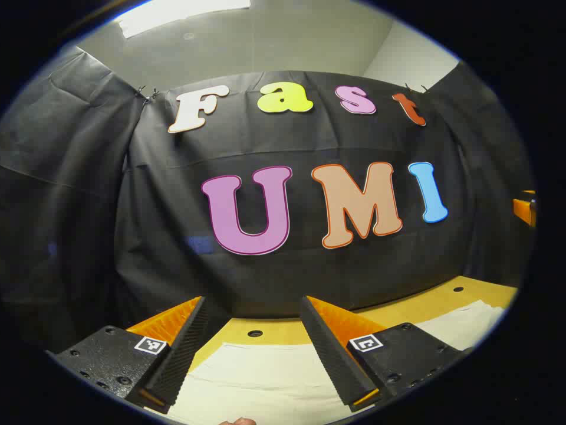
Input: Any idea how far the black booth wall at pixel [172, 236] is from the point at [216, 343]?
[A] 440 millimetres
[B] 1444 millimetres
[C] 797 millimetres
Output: [A] 440 millimetres
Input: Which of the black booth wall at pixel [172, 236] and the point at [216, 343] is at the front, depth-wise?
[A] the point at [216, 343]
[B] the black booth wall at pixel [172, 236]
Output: [A] the point at [216, 343]
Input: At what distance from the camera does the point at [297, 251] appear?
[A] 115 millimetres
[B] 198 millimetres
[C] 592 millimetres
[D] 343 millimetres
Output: [C] 592 millimetres
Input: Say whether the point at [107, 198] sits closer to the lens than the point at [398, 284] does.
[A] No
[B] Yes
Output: [B] Yes
